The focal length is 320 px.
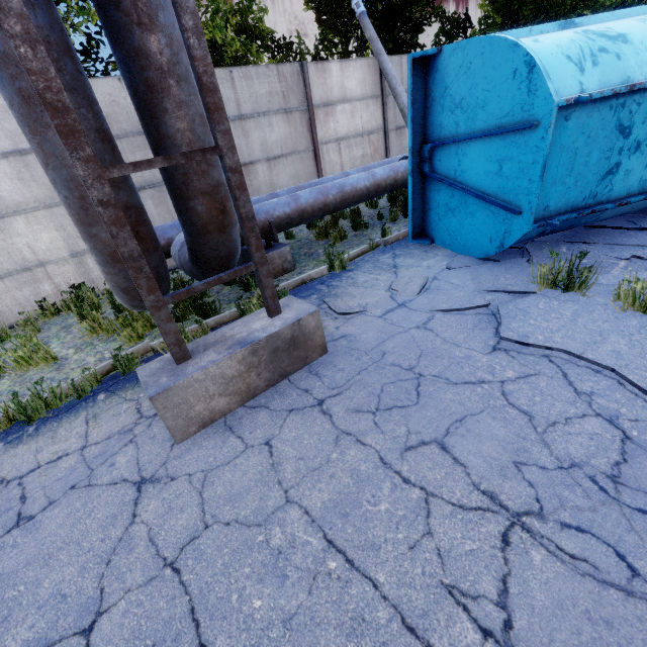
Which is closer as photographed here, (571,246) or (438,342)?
(438,342)

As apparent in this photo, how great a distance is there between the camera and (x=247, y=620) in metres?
1.74

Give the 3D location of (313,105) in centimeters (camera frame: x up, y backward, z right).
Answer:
(581, -862, -26)

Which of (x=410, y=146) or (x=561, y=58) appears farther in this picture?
(x=410, y=146)

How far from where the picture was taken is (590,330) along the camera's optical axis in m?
3.16

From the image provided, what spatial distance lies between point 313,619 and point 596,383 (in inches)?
107

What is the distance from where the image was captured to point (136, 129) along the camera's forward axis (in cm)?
644

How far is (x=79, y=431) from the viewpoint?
3324 millimetres

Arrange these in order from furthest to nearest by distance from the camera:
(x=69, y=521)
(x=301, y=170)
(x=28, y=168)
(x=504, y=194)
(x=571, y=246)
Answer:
(x=301, y=170)
(x=28, y=168)
(x=571, y=246)
(x=504, y=194)
(x=69, y=521)

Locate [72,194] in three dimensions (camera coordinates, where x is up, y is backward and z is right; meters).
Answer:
(1.02, -2.57, -1.99)

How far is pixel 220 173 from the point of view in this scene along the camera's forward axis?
3.18 meters

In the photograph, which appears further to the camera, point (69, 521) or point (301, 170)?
point (301, 170)

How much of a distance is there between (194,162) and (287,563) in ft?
10.6

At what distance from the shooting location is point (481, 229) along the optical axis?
15.9ft

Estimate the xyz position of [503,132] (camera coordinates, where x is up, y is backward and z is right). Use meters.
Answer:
(2.35, -3.99, 2.23)

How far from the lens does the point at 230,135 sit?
2617 millimetres

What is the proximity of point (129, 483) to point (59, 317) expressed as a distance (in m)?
5.35

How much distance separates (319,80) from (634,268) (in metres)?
8.26

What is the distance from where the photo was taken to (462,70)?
13.8 ft

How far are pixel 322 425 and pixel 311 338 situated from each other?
0.99 meters

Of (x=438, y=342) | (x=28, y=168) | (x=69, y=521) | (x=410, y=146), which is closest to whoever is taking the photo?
(x=69, y=521)

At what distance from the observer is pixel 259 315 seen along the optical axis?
3494 millimetres

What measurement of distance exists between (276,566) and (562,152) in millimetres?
4987
